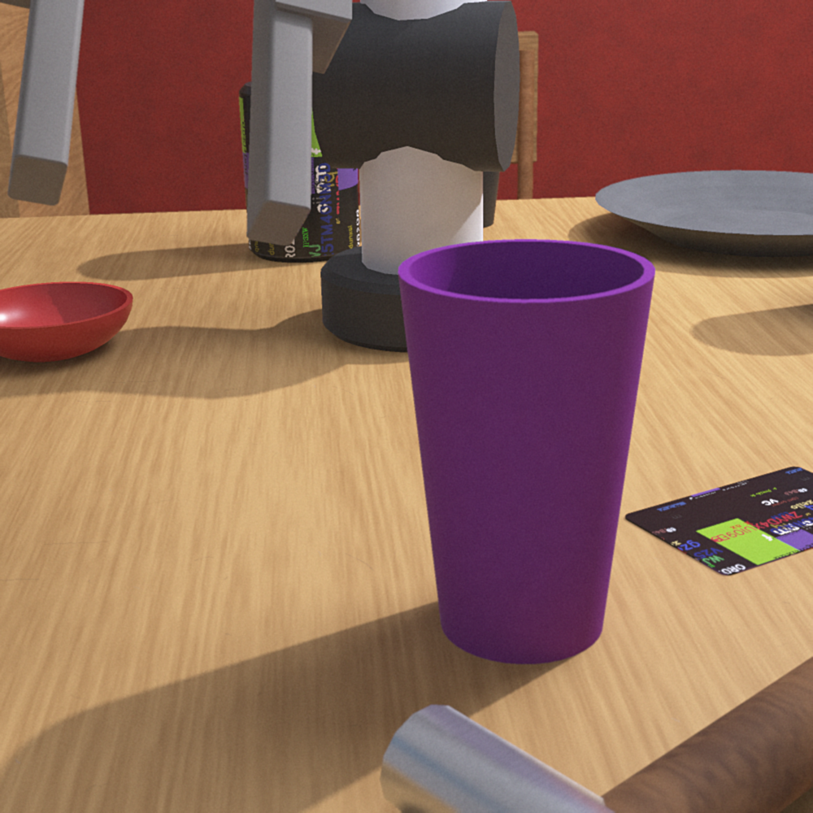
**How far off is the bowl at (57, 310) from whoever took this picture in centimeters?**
69.2 centimeters

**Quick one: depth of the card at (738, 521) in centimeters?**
45.5 centimeters

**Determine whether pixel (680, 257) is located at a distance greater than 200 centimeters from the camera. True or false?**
false

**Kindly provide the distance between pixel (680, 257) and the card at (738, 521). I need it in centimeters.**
39.6 centimeters

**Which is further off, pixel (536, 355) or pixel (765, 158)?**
pixel (765, 158)

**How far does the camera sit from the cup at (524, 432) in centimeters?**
33.9 centimeters

